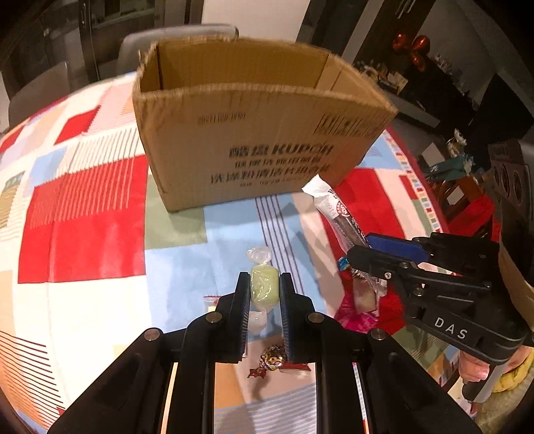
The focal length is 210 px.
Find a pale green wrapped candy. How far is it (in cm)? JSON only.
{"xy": [264, 286], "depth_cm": 10.9}
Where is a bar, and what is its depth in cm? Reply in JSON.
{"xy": [337, 213], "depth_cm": 14.8}
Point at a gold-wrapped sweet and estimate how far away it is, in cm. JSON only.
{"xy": [273, 357], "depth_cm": 16.5}
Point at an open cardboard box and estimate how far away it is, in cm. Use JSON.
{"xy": [260, 140], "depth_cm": 15.4}
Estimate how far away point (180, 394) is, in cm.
3.8
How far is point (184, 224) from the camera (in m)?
0.22
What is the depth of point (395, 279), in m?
0.10
